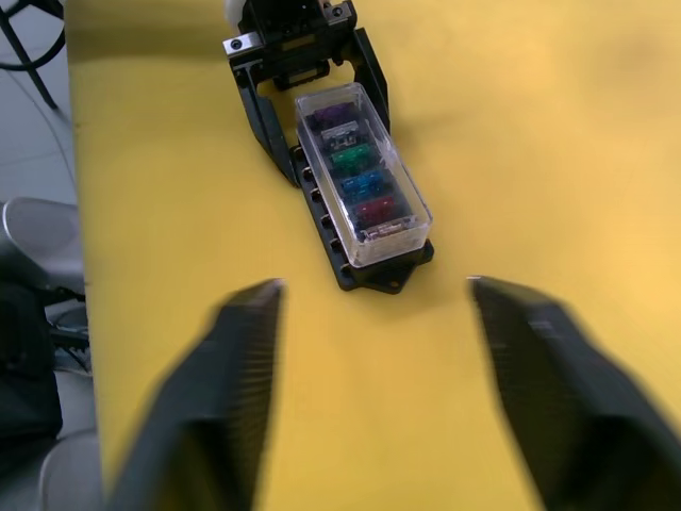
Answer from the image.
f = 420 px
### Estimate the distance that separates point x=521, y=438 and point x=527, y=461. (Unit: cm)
The direct distance between point x=521, y=438 and point x=527, y=461 works out to 0.4 centimeters.

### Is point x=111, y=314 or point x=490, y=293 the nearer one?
For point x=111, y=314 versus point x=490, y=293, closer to the camera is point x=490, y=293.

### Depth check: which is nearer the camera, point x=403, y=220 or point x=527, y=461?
Checking point x=403, y=220 against point x=527, y=461, the one with less depth is point x=527, y=461.

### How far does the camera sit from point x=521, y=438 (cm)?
From the viewpoint of this photo, point x=521, y=438 is 7.9 centimeters away.

